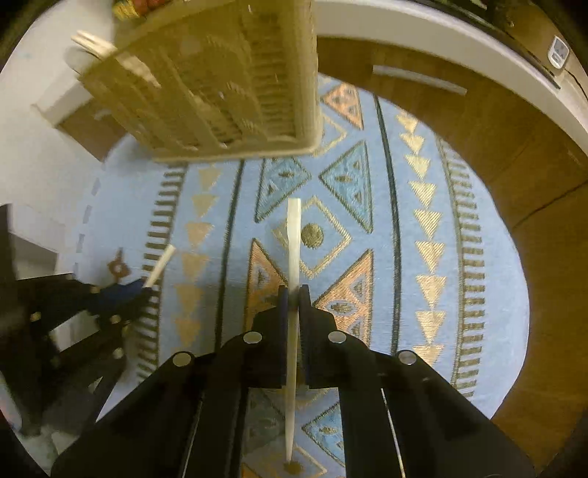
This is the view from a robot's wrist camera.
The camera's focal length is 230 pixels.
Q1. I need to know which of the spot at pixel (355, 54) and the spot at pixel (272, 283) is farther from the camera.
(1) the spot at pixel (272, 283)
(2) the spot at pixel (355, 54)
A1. (2)

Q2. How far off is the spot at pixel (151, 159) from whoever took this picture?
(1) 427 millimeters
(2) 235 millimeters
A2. (2)

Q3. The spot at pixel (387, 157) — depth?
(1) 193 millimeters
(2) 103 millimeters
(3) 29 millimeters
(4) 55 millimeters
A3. (1)

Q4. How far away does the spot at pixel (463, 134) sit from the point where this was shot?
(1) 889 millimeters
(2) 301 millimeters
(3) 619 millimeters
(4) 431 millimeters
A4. (2)

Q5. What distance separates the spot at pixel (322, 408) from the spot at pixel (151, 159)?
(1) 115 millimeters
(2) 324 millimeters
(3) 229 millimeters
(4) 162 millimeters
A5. (2)

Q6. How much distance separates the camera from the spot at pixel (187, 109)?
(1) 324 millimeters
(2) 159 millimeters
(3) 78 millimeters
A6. (2)

